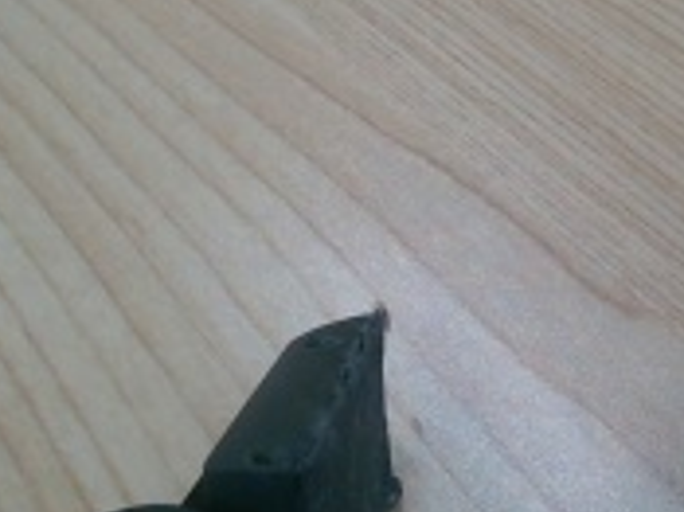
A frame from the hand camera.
Q1. the depth at the point at (498,240) (cm)? Round it. Write numbers in words.
A1. Thirteen centimetres

Q2. How much distance lies between the point at (21,267) and the point at (287,318), point to point (cm)? Round it. Write numbers in words.
A2. Four centimetres

Q3. What's the distance from my viewpoint to the point at (72,119) (cm)? Round it. Write numbers in words.
A3. Sixteen centimetres

Q4. Who's farther from the camera here, the point at (560,427) or the point at (21,267)?
A4. The point at (21,267)

Q5. How far is the point at (52,404) from me, looking through this camera (cm)? Round it. Write numbers in words.
A5. Twelve centimetres

Q6. i need the depth for the point at (287,318)
Answer in cm. Round it. Write numbers in words.
A6. Thirteen centimetres

Q7. I need the actual distance from the point at (666,205) to the point at (52,404), not the on-screen one. Answer in cm. Round it. Write numbers in words.
A7. Nine centimetres

Q8. Does the point at (666,205) lie beyond 6 centimetres of the camera?
A8. Yes

